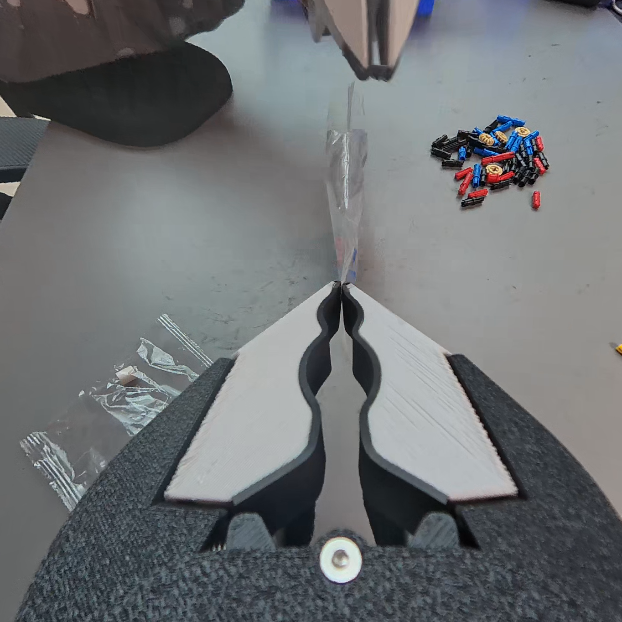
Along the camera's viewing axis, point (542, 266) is 230 mm out.
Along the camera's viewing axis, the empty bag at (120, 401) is 199 mm out.
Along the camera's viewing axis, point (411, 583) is 47 mm out.
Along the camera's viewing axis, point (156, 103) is 309 mm out.
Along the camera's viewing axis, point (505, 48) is 376 mm out.
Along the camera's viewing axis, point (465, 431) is 72 mm out.
